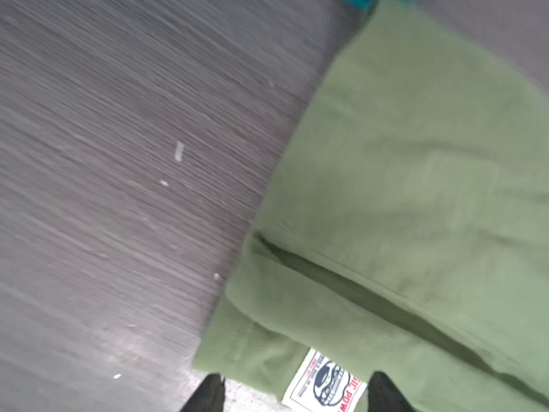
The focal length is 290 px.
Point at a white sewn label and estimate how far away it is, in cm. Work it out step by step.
Position in the image: (324, 391)
Edge pixels: (295, 375), (354, 409)
Size in pixels = √((354 - 295)² + (409 - 375)²) = 68 px
Actual size ≈ 4.0 cm
Distance from the camera = focal length × actual size / size in pixels = 290 × 4.0 / 68 = 17.1 cm
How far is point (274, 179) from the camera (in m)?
0.16
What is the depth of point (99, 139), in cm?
15.2
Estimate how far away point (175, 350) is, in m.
0.16
